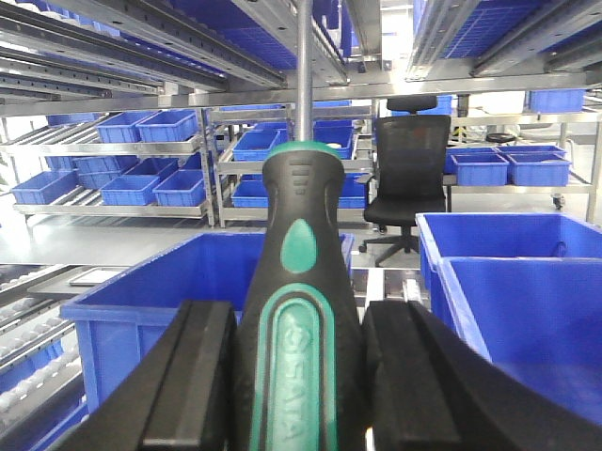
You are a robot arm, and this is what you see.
What depth would a depth sensor at the camera report for the point at 262,434?
Answer: ~3.5 inches
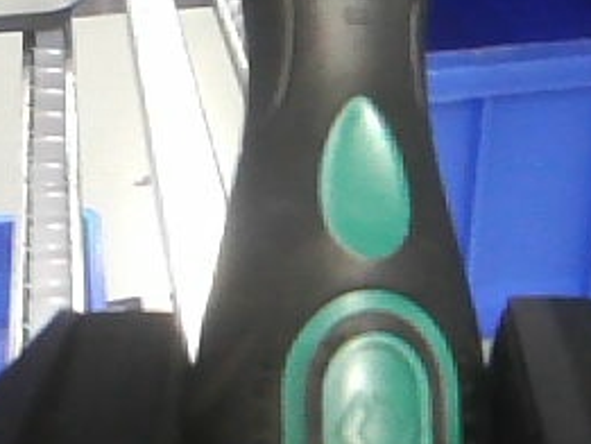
What depth would a depth sensor at the camera report for the point at 300,148?
Answer: ~4.3 inches
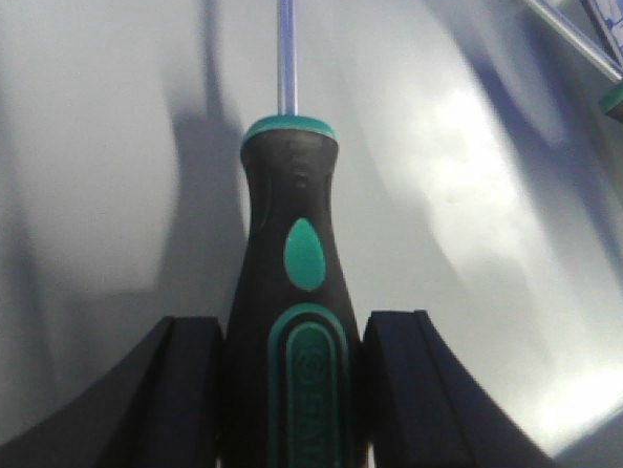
What depth would a depth sensor at the camera report for the point at 138,386?
Answer: ~3.2 inches
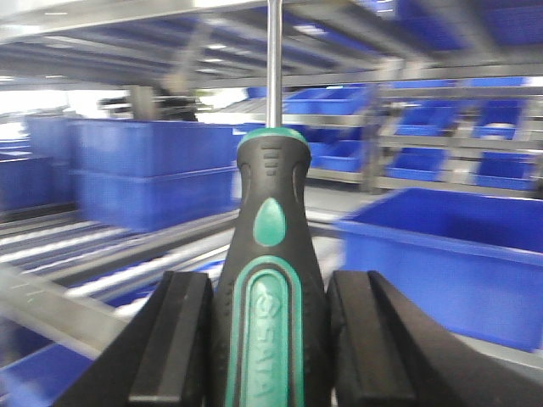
What depth would a depth sensor at the camera report for the point at 122,57?
Answer: ~38.9 inches
